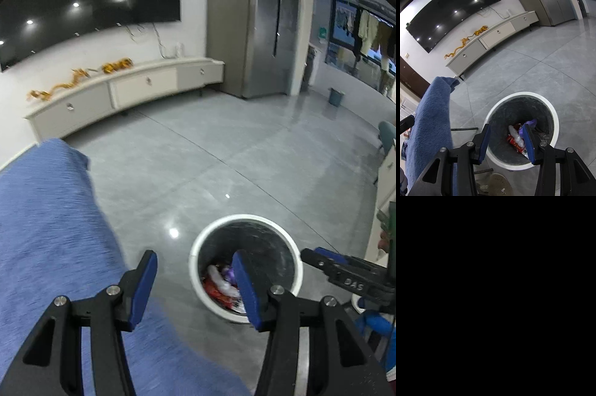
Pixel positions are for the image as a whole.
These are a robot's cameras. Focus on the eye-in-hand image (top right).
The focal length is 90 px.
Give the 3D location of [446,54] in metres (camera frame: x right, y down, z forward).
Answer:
(-0.939, -0.787, 1.355)

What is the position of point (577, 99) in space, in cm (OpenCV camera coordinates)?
(44.9, 0.5, 39.1)

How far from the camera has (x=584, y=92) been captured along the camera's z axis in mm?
379

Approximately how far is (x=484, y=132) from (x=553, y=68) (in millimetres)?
731

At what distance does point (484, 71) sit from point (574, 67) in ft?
3.381

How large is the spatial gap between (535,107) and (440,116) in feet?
1.104

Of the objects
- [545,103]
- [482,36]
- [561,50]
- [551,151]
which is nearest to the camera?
[551,151]

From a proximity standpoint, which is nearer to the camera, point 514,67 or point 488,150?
point 488,150

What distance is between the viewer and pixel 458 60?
1.257 meters

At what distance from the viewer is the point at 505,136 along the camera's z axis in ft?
1.233

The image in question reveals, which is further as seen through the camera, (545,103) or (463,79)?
(463,79)

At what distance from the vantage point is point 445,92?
0.398 meters

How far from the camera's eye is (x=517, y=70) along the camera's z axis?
0.828 meters

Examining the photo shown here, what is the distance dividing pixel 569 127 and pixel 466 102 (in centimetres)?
99.3

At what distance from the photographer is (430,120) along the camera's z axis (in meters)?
0.228

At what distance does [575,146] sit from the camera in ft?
0.922

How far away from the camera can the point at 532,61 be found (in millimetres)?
787
